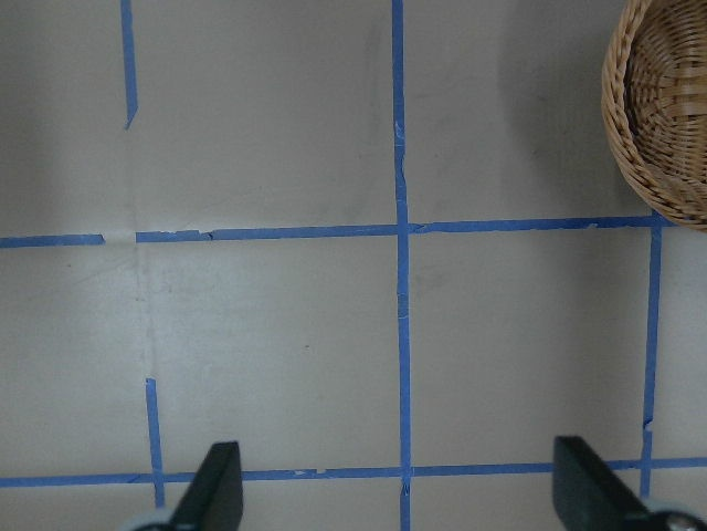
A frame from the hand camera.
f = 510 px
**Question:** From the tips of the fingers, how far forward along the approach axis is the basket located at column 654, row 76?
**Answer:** 11.9 inches.

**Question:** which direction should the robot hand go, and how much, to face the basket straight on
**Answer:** The move is 9.8 inches right and 7.7 inches up.

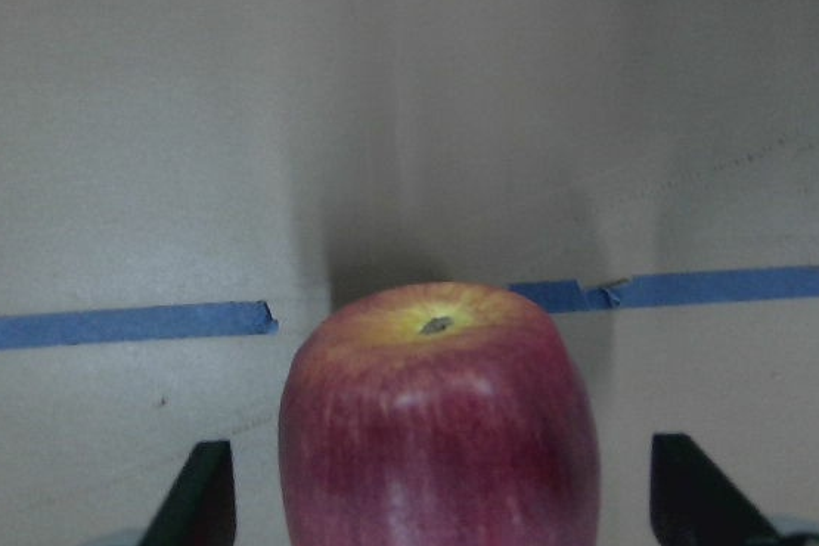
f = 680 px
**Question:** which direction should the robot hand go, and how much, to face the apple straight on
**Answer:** The move is 0.1 inches left and 0.6 inches up.

